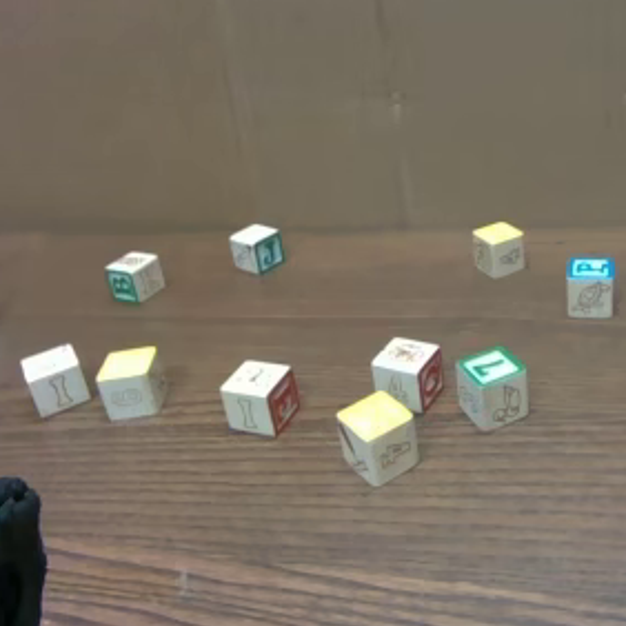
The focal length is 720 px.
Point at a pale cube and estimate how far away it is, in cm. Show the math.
Position in the image: (258, 389)
Edges: (220, 392), (299, 403)
Size in the image = √((299 − 220)² + (403 − 392)²) = 80 px
Physical size ≈ 4.5 cm
Depth = focal length × physical size ÷ size in the image = 720 × 4.5 ÷ 80 = 40.5 cm
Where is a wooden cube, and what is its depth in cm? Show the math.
Position in the image: (371, 422)
Edges: (360, 402), (399, 475)
Size in the image = √((399 − 360)² + (475 − 402)²) = 83 px
Physical size ≈ 4.1 cm
Depth = focal length × physical size ÷ size in the image = 720 × 4.1 ÷ 83 = 35.6 cm
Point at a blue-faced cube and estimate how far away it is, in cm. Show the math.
Position in the image: (589, 269)
Edges: (590, 258), (590, 316)
Size in the image = 316 − 258 = 58 px
Physical size ≈ 3.9 cm
Depth = focal length × physical size ÷ size in the image = 720 × 3.9 ÷ 58 = 48.4 cm
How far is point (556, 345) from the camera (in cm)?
46.0
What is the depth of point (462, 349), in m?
0.468
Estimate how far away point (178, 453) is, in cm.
40.1
